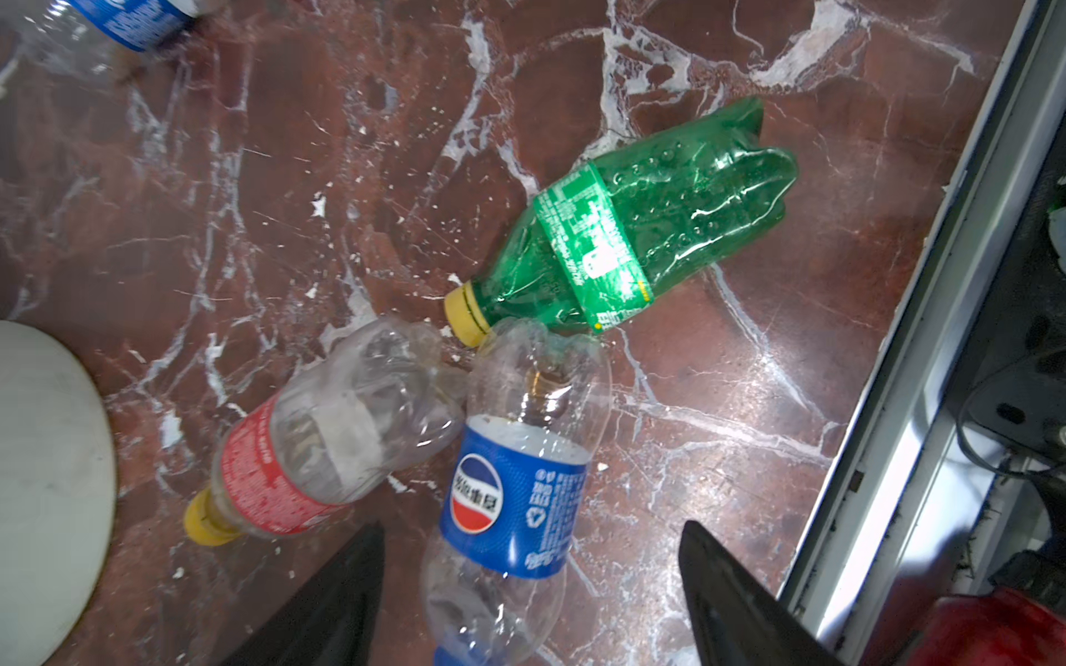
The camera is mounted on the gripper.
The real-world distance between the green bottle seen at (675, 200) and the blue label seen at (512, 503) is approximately 13.2 centimeters.
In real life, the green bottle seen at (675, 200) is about 14.9 centimeters long.
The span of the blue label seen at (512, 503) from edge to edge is 5.1 centimeters.
